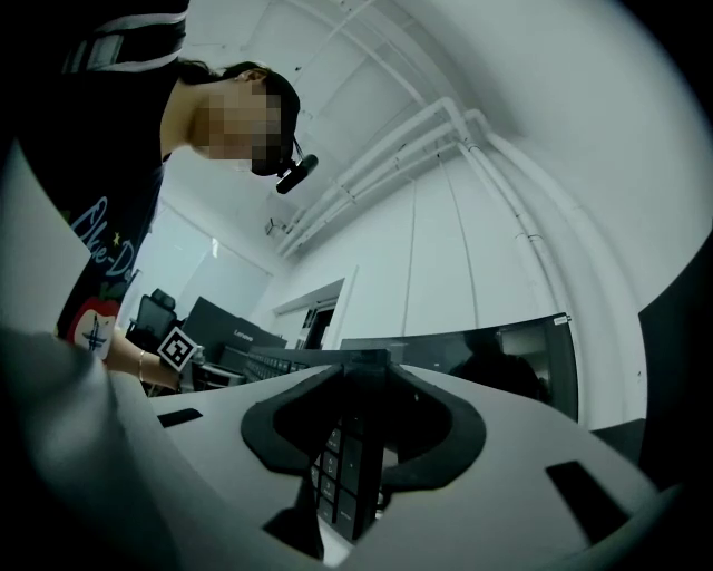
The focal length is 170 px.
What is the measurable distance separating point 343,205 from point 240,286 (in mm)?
2224

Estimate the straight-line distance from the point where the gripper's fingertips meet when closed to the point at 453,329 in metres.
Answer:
0.559

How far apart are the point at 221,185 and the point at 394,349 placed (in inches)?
160.91

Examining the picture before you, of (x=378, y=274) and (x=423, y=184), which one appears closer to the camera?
(x=378, y=274)

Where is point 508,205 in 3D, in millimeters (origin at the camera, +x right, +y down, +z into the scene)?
(600, -326, 534)

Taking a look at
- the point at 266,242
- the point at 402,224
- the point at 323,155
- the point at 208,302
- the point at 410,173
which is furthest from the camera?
the point at 266,242

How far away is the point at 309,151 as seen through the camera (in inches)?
82.60

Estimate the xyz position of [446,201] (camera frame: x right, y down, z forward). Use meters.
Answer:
(0.524, -0.530, 0.952)

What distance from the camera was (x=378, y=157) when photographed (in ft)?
4.585

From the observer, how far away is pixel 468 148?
0.946 meters

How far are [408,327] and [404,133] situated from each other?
1544 millimetres

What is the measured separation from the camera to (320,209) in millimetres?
2017

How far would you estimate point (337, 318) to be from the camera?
43.04 inches

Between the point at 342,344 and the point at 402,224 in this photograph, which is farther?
the point at 402,224

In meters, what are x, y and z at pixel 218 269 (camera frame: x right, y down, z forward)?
(-2.450, -0.250, 2.321)

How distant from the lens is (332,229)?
2.541m

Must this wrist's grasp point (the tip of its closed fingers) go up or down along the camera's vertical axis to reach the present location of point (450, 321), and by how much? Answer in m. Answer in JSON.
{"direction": "down", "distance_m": 0.086}

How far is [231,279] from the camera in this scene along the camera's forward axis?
2.443 meters

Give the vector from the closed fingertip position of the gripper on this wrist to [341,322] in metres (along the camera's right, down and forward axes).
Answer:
(-0.138, 0.195, 0.949)

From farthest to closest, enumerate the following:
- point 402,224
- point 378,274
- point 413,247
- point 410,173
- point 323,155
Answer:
point 323,155 > point 410,173 > point 402,224 > point 378,274 > point 413,247

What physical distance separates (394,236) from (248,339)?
1.089m

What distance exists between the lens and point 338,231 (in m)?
2.340

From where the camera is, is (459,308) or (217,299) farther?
(217,299)

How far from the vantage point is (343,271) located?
1.420m

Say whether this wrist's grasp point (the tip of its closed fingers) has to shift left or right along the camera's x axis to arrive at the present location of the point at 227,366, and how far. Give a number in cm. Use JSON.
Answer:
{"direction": "left", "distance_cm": 56.7}

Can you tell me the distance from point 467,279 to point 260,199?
3.908 m

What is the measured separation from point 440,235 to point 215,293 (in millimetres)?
3184
